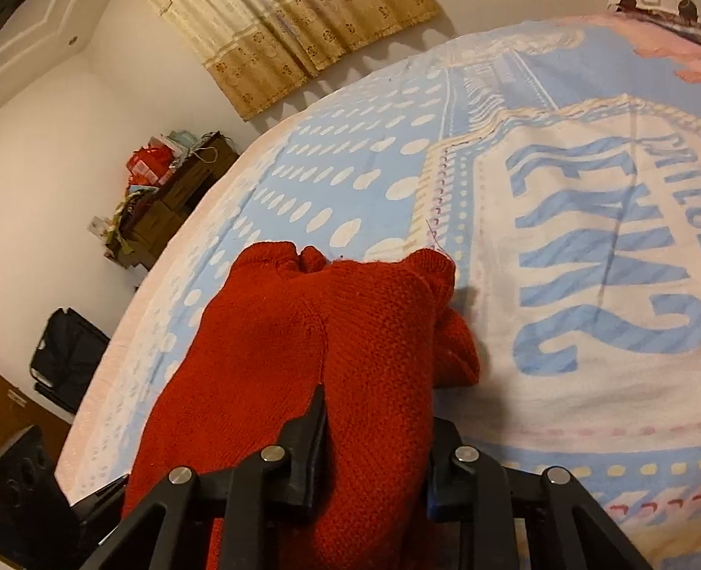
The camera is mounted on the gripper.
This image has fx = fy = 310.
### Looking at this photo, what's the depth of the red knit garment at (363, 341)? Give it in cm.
9.9 centimeters

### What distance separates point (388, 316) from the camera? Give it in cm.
9.9 centimeters

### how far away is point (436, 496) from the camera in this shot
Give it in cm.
6.1 centimeters

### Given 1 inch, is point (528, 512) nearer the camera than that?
no

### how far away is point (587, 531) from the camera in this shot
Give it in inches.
1.5 inches

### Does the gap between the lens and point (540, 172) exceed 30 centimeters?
no

